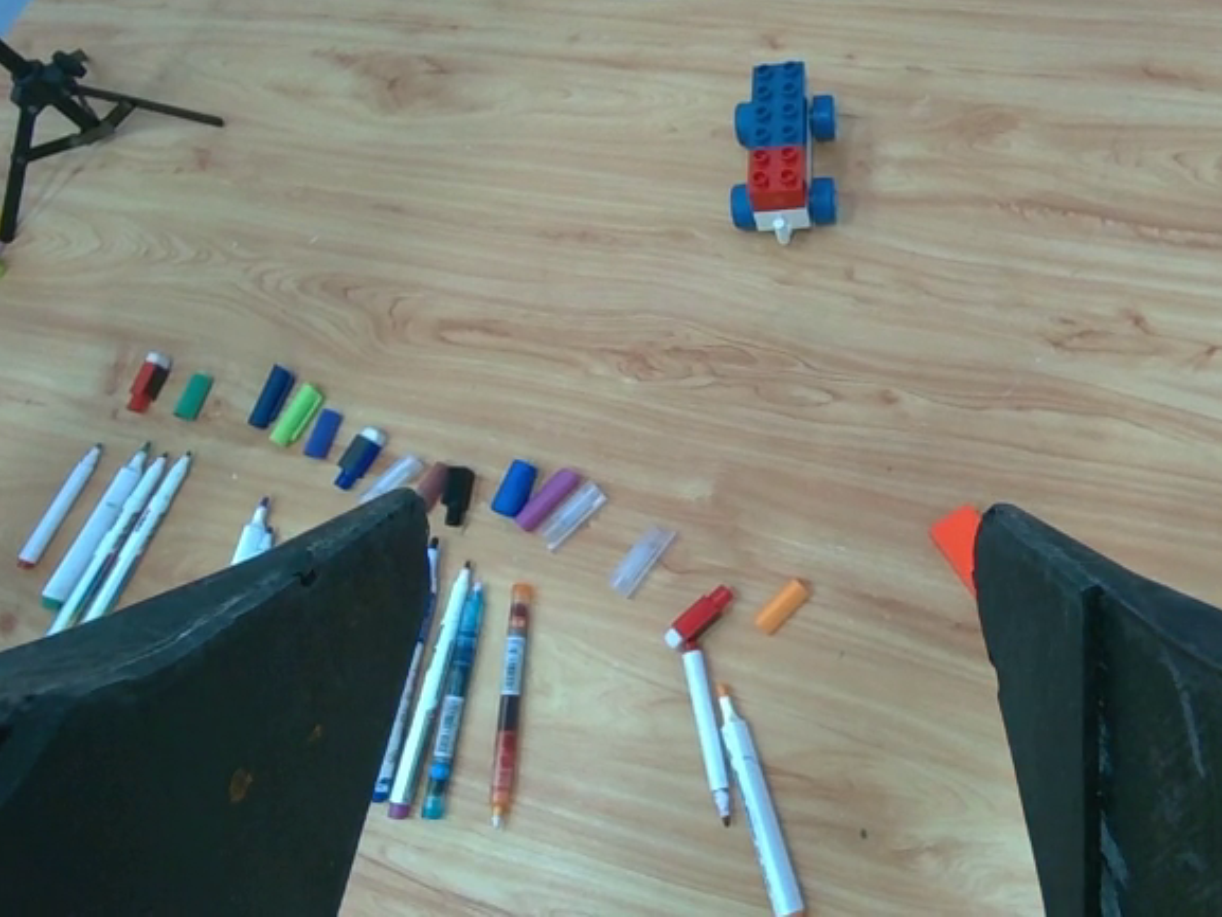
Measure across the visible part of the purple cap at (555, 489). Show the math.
True size ≈ 4.2 cm
Opposite edges: (522, 525), (574, 470)
Apparent size = √((574 − 522)² + (525 − 470)²) = 76 px
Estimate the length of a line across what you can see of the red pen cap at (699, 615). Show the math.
True size ≈ 4.1 cm
Opposite edges: (669, 646), (728, 588)
Apparent size = √((728 − 669)² + (646 − 588)²) = 83 px
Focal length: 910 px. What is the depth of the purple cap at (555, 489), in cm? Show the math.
Depth = focal length × true size ÷ apparent size = 910 × 4.2 ÷ 76 = 50.3 cm
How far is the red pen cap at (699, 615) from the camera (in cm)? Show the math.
Depth = focal length × true size ÷ apparent size = 910 × 4.1 ÷ 83 = 45.0 cm
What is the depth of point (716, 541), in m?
0.489
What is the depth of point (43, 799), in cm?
6.6
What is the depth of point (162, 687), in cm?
8.0
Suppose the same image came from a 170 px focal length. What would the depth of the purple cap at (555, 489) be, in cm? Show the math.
Depth = focal length × true size ÷ apparent size = 170 × 4.2 ÷ 76 = 9.4 cm
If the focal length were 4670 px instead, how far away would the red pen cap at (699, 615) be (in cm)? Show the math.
Depth = focal length × true size ÷ apparent size = 4670 × 4.1 ÷ 83 = 230.7 cm
